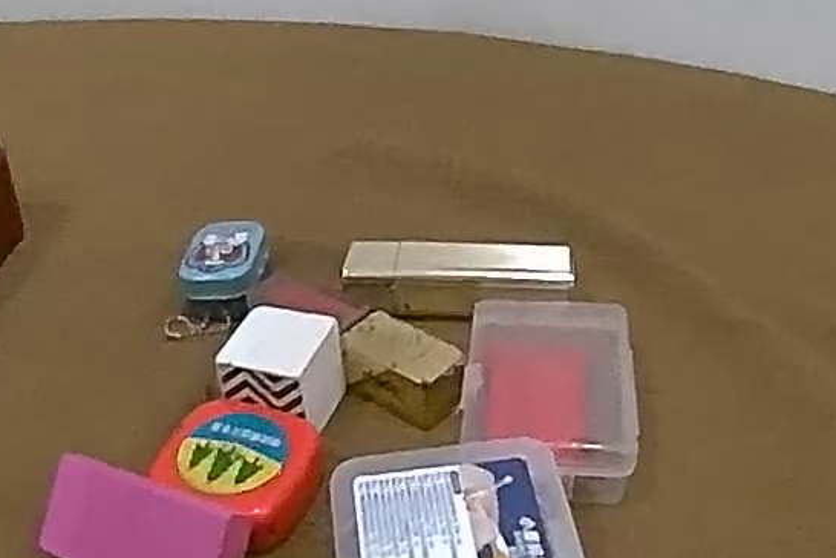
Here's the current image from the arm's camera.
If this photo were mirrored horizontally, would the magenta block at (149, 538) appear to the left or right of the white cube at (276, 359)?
right

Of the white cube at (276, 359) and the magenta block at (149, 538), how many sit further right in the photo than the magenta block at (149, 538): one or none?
one

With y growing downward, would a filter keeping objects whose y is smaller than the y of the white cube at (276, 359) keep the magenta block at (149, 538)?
no

